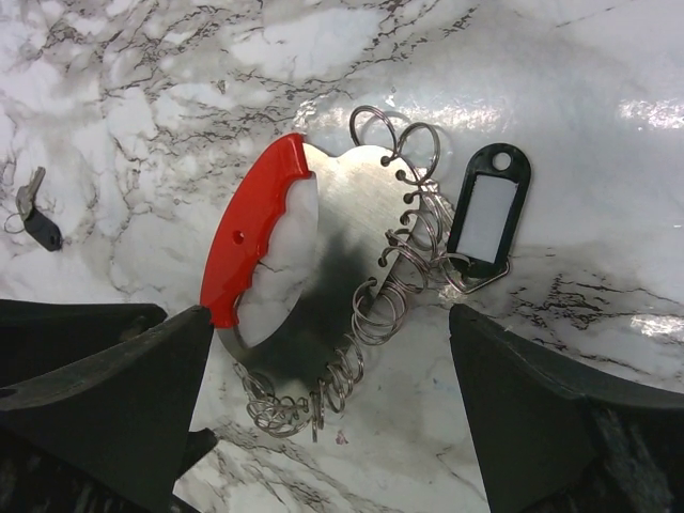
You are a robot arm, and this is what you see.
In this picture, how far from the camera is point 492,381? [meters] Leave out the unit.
0.106
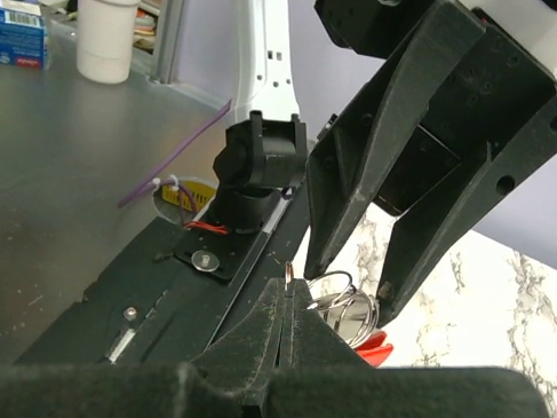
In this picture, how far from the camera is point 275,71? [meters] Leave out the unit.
0.466
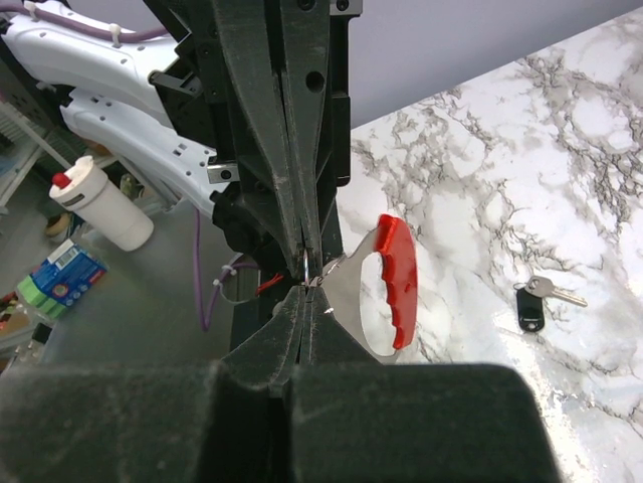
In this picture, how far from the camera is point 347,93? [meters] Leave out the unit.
0.208
